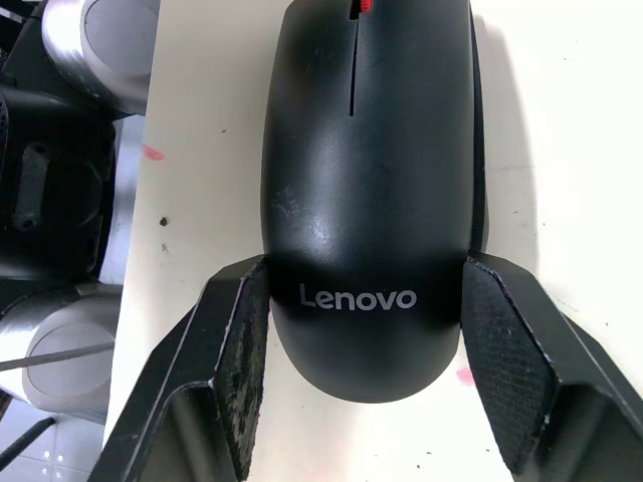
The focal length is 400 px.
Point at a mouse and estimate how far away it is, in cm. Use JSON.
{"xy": [367, 170], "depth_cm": 8.6}
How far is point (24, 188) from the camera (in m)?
0.243
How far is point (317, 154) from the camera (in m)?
0.090
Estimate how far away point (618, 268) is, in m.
0.113
